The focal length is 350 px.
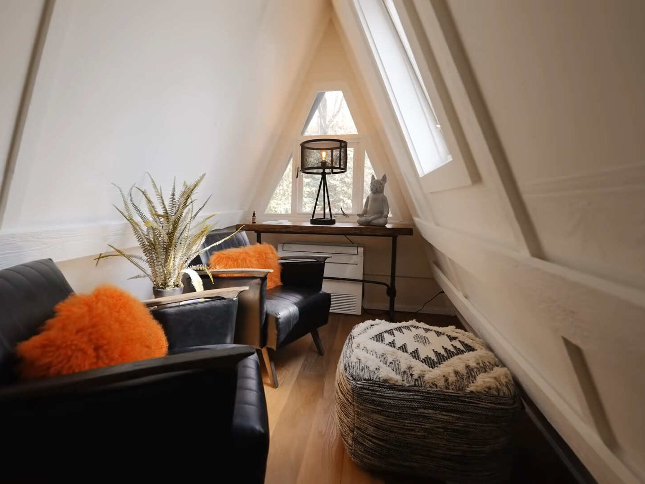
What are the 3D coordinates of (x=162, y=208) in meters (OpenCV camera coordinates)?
(-0.86, -0.18, 1.81)

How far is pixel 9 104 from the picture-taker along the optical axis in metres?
0.97

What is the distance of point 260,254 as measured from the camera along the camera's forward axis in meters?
2.33

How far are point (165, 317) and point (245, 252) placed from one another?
95 centimetres

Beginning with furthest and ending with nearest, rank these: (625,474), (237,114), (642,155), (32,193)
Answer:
(237,114), (32,193), (625,474), (642,155)

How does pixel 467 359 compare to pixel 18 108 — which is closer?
pixel 18 108

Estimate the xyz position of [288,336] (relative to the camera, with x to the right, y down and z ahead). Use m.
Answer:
(-0.21, 0.55, 2.05)

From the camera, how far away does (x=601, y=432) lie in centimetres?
91

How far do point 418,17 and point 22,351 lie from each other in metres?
1.42

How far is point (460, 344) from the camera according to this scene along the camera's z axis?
158 cm

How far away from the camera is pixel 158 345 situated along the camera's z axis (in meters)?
1.09

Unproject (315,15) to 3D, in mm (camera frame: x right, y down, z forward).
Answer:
(-78, -1842, 2873)

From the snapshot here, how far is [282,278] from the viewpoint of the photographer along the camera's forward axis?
2.44 m

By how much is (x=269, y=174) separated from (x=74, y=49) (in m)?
2.54

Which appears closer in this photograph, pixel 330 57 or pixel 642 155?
pixel 642 155

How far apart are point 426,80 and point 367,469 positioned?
1.46m

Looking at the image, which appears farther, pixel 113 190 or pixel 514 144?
pixel 113 190

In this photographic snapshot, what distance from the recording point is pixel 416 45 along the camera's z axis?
45.5 inches

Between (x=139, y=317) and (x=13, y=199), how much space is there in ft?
2.09

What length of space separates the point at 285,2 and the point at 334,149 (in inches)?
43.2

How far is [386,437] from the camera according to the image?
4.44ft

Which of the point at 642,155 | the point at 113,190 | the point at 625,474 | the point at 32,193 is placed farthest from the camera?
the point at 113,190

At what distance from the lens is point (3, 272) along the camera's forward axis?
37.1 inches
